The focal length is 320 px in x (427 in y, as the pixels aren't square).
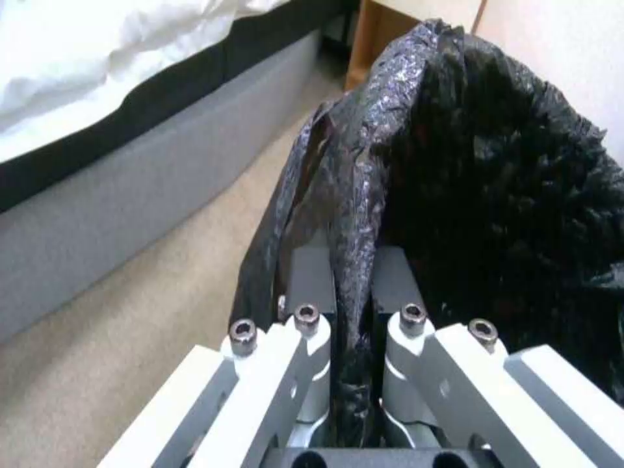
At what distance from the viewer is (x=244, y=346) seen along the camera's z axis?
3.31 inches

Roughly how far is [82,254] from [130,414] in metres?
0.21

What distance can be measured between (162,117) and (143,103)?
0.05 meters

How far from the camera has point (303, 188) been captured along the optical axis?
134 millimetres

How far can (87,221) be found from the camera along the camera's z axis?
1.626 feet

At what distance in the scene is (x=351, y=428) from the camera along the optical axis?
0.325ft

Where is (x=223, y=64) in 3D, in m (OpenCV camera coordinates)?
(-0.189, -0.271, 0.661)

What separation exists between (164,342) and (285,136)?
2.030ft

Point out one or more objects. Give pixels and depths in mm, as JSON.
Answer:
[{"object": "crinkled black bag", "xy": [494, 195], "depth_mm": 196}]

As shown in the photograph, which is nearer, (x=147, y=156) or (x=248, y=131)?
(x=147, y=156)

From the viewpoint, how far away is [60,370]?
18.58 inches

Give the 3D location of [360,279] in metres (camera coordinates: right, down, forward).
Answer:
(0.014, 0.010, 0.100)

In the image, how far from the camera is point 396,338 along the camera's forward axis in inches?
3.47

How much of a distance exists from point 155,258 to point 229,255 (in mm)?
142

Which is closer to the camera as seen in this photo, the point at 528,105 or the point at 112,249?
the point at 528,105

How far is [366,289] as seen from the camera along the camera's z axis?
100mm

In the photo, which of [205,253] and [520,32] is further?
[520,32]

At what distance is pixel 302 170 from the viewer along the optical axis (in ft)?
0.45
